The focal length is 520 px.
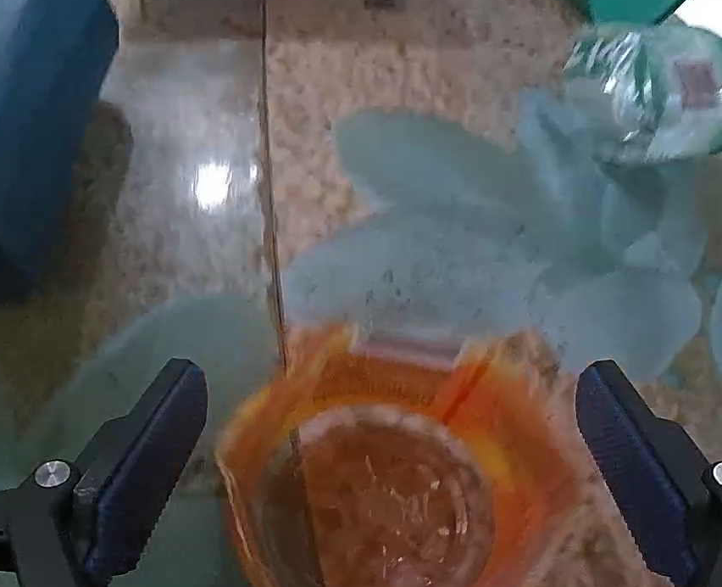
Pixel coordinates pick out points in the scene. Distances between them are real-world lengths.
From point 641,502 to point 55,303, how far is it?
6.67 inches

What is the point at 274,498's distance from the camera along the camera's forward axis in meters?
0.13

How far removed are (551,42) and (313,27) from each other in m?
0.14

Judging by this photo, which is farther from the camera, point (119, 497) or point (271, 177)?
point (271, 177)

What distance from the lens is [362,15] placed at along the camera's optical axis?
0.833 feet

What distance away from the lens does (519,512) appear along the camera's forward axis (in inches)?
5.00

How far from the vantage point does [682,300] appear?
0.17m

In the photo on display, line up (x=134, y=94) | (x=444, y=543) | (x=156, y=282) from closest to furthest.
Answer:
(x=444, y=543)
(x=156, y=282)
(x=134, y=94)

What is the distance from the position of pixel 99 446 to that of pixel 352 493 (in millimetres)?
71

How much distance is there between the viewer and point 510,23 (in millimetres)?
266

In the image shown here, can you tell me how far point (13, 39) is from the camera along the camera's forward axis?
126 millimetres

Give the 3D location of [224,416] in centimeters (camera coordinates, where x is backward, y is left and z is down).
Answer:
(-14.0, 3.8, 3.5)

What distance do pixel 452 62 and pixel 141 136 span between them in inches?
5.98

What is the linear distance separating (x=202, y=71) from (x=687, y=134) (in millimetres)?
215

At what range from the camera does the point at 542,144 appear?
0.687ft

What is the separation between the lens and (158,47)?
0.23 metres

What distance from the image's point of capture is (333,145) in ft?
0.65

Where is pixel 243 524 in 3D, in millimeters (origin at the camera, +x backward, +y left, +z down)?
(-122, 30, 60)

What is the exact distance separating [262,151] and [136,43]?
113mm

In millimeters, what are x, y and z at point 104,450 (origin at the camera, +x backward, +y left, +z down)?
(-80, 45, 28)

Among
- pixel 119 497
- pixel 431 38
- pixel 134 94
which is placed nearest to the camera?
pixel 119 497

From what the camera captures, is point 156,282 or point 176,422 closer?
point 176,422

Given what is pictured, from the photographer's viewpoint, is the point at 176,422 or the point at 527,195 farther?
the point at 527,195
